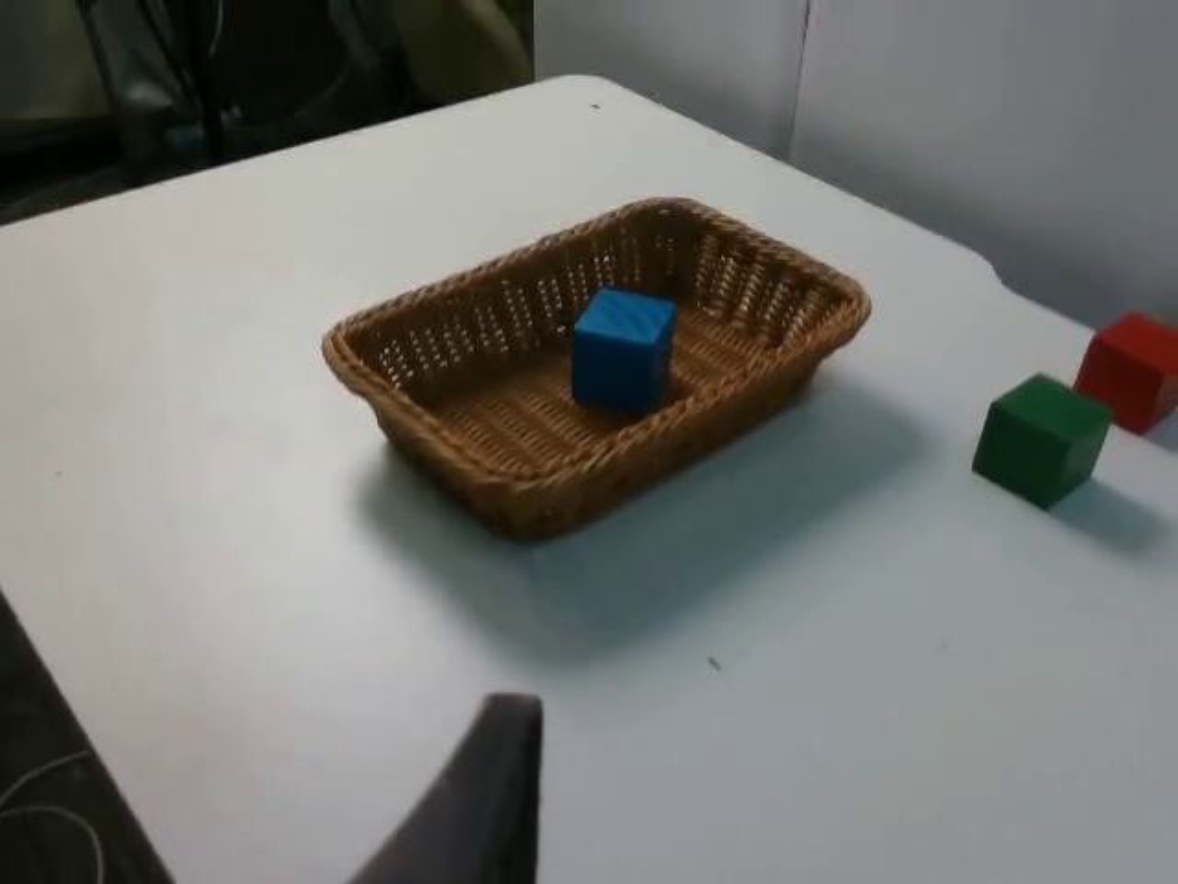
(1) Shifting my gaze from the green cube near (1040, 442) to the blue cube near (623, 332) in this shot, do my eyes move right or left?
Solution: left
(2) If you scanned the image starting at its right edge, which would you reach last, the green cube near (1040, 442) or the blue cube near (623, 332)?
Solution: the blue cube
